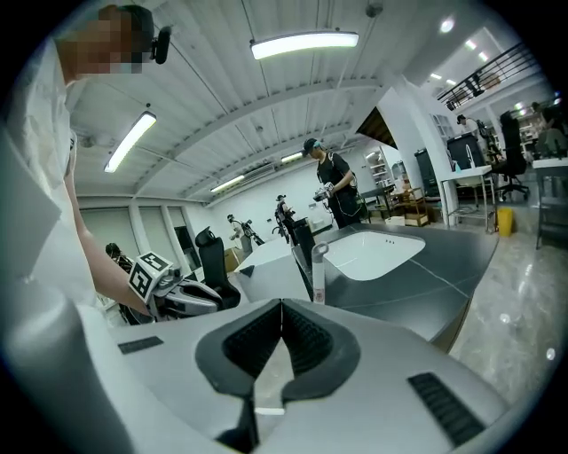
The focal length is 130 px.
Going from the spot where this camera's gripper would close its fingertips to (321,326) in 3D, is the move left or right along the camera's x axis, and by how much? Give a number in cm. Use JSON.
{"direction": "right", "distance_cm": 2.7}

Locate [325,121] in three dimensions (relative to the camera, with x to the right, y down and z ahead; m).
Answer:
(0.982, -2.673, 2.615)

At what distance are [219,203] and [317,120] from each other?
369.1 centimetres

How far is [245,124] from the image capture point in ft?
6.813

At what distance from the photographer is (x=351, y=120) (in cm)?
276.9

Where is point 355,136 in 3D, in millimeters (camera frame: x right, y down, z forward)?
(2220, -3009, 3390)

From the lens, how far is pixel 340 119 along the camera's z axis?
266.6 cm

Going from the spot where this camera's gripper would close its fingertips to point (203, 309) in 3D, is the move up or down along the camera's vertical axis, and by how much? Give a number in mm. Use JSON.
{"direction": "down", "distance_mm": 98}

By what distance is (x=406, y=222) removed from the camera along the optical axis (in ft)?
6.686

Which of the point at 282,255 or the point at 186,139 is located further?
the point at 186,139

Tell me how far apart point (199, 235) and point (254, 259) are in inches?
29.97

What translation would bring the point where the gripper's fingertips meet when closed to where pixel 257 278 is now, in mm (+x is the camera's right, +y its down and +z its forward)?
(-294, 479, 1367)

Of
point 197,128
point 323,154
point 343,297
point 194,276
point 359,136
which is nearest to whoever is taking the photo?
point 343,297

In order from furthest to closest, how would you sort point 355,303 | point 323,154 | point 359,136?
point 359,136, point 323,154, point 355,303

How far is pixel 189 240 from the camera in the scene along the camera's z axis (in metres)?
3.873

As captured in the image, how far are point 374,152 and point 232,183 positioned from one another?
476.7 centimetres

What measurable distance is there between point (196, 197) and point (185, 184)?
2.261 feet

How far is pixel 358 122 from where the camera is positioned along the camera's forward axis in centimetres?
261.4

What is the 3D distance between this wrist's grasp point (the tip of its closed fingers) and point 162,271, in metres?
0.253

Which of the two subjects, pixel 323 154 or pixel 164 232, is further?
pixel 164 232

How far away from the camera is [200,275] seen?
3.444 metres

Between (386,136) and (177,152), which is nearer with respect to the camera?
(177,152)

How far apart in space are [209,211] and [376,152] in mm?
6095

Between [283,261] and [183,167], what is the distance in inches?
118.24

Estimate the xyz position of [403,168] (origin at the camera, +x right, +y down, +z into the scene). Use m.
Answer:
(3.257, -1.763, 2.763)

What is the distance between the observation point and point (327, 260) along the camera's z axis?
1.606 feet

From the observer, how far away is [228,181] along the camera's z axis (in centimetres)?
359.8
